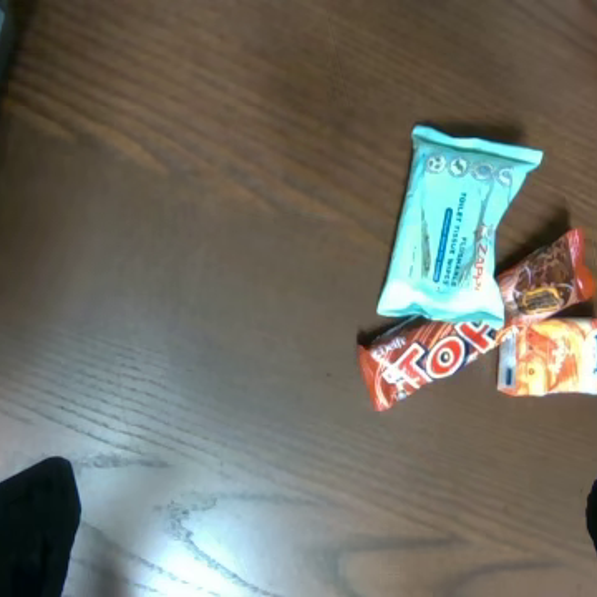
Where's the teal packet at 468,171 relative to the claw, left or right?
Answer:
Right
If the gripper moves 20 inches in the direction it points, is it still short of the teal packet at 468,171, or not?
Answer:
No
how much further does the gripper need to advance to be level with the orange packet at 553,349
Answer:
9.8 inches
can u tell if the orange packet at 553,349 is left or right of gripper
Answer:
Right
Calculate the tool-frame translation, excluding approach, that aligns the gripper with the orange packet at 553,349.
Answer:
Right 6.1 inches, then down 4.8 inches
